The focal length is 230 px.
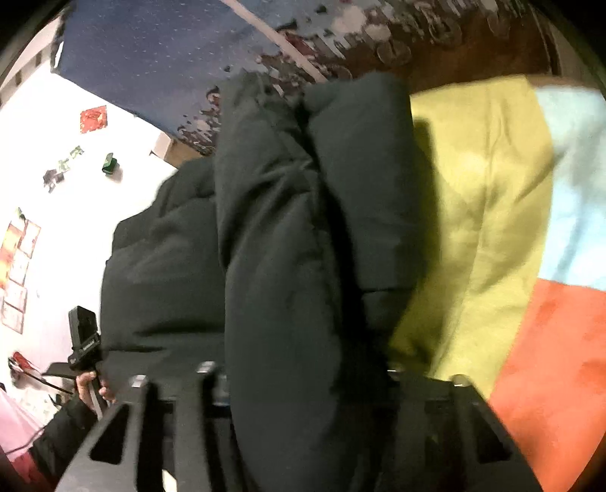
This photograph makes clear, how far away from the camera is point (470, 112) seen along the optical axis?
4.38 inches

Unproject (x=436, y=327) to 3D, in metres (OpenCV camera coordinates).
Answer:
(0.077, 0.037, 0.112)

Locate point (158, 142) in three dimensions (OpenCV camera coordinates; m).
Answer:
(-0.860, -0.734, 1.087)

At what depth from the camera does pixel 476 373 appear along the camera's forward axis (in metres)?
0.088

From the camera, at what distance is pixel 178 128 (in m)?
0.857

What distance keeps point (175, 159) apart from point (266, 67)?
104.2 centimetres

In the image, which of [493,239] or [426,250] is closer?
[493,239]

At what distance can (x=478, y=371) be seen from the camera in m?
0.087

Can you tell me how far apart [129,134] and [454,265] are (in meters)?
2.561

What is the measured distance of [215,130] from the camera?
0.838 meters

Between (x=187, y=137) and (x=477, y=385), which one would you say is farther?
(x=187, y=137)

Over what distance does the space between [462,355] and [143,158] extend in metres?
2.483

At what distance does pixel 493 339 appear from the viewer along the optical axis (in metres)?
0.087

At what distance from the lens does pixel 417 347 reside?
118mm

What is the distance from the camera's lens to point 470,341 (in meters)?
0.097

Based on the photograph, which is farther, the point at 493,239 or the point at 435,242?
the point at 435,242

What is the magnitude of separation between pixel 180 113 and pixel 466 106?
1.029 m

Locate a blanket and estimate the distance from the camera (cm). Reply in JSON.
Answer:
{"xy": [485, 212], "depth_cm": 9.3}
